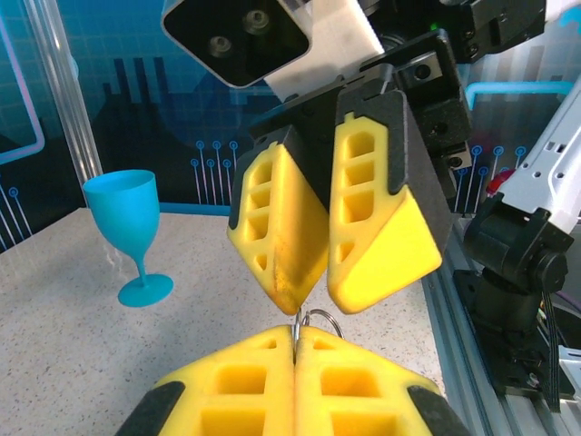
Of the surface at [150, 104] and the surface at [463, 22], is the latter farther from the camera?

no

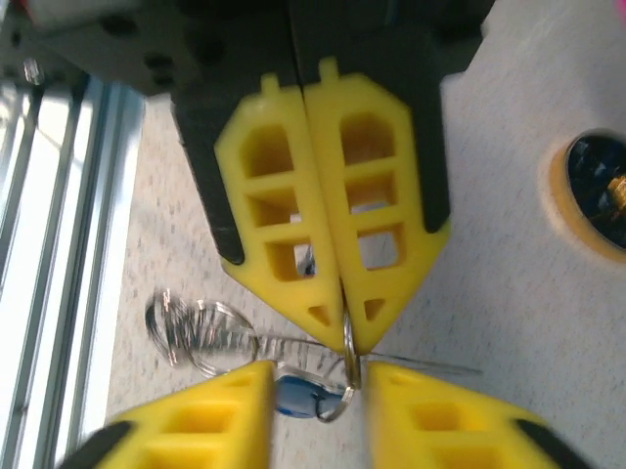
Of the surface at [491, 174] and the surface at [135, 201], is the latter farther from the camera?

no

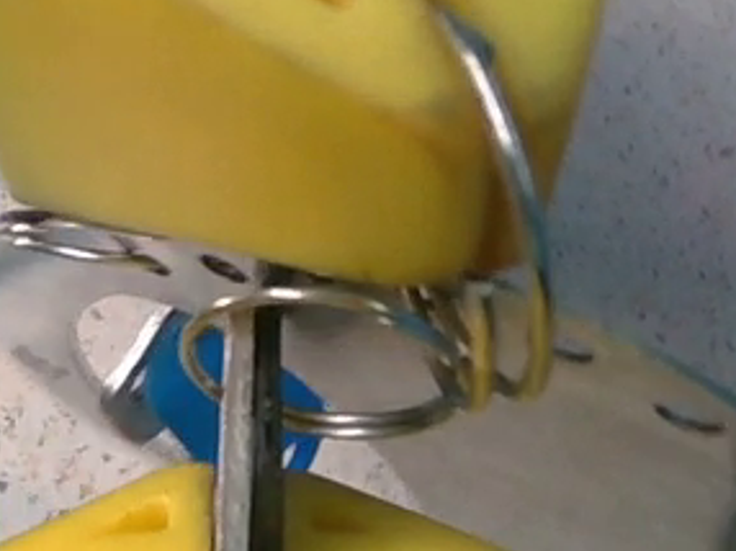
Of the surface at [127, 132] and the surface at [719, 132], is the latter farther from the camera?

yes

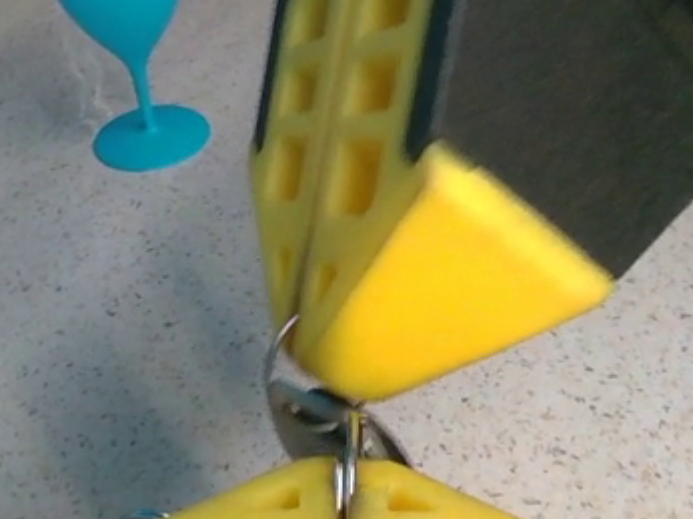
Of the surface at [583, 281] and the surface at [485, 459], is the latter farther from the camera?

yes

